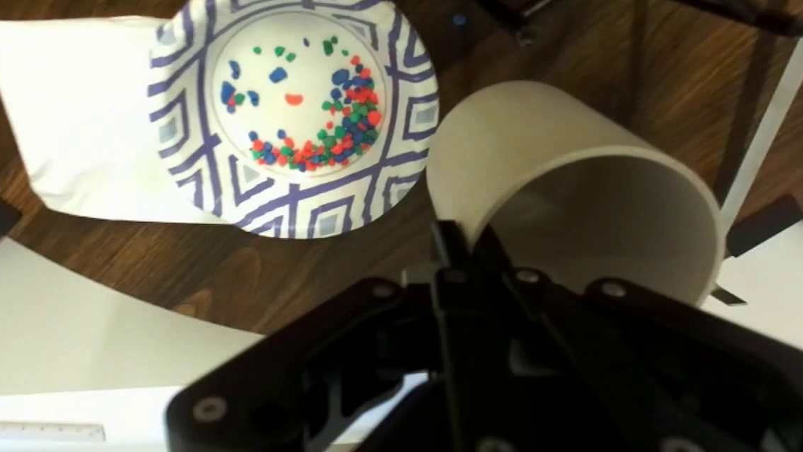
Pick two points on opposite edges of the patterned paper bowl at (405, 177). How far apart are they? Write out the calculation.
Actual size ~ 14.8 cm
Opposite edges: (152, 104), (438, 111)
Apparent size = sqrt((438 - 152)**2 + (111 - 104)**2) = 286 px
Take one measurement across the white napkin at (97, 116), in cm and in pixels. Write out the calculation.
Actual size ~ 12.3 cm
Opposite edges: (70, 19), (127, 219)
Apparent size = sqrt((127 - 70)**2 + (219 - 19)**2) = 208 px
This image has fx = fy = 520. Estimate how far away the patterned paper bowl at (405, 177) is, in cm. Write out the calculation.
Distance from the camera = focal length * actual size / apparent size = 520 * 14.8 / 286 = 26.9 cm
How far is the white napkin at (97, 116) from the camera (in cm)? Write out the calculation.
Distance from the camera = focal length * actual size / apparent size = 520 * 12.3 / 208 = 30.8 cm
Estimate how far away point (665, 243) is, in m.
0.181
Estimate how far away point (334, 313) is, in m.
0.111
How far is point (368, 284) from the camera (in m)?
0.120
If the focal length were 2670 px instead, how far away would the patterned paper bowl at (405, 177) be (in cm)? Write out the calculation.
Distance from the camera = focal length * actual size / apparent size = 2670 * 14.8 / 286 = 138.2 cm
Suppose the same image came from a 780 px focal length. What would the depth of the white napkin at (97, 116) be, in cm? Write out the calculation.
Distance from the camera = focal length * actual size / apparent size = 780 * 12.3 / 208 = 46.1 cm
